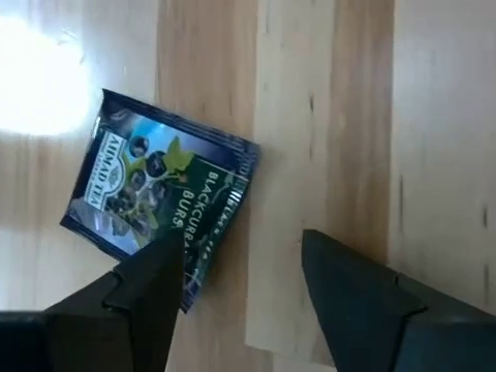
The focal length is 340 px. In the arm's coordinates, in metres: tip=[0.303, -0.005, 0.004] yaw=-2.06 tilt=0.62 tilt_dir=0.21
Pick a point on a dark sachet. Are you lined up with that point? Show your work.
Dark sachet: at (168, 168)
Spot straight below the gripper: (259, 245)
Gap right in the picture ≈ -0.033 m
Gap up in the picture ≈ 0.029 m
Picture right, in the arm's axes = (cos(yaw), sin(yaw)) = (cos(-2.06), sin(-2.06)) = (-0.470, -0.883)
Picture up, in the arm's axes = (-sin(yaw), cos(yaw)) = (0.883, -0.470)
Move = gap right * picture right + gap up * picture up = -0.033 * (-0.470, -0.883) + 0.029 * (0.883, -0.470) = (0.041, 0.016) m
Target = tip + move = (0.303, -0.005) + (0.041, 0.016) = (0.344, 0.011) m
Length of the move = sqrt(0.041^2 + 0.016^2) = 0.044 m
Lined up (within 0.02 m)? 0.044 >= 0.02, so no
